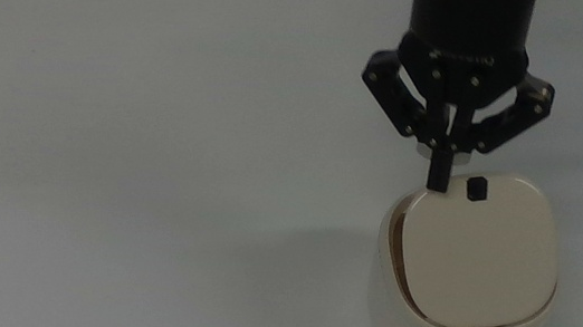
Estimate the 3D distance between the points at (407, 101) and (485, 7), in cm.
12.2
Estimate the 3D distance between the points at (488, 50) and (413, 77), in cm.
6.7
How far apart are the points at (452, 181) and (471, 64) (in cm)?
10.0
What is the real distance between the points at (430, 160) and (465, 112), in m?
0.06
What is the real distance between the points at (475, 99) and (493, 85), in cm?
1.5
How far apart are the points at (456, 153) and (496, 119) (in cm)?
3.5
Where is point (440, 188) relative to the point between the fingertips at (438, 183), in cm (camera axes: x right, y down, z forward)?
0.0, 0.4, -1.1
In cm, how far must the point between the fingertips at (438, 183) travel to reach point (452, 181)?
1.6
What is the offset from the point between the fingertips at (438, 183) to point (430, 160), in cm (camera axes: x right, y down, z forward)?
-0.9, -1.6, -1.9
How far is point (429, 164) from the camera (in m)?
0.71
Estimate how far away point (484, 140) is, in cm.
67.6
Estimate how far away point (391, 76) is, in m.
0.68
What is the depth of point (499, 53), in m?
0.61
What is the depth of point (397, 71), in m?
0.68
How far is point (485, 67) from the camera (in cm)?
64.3
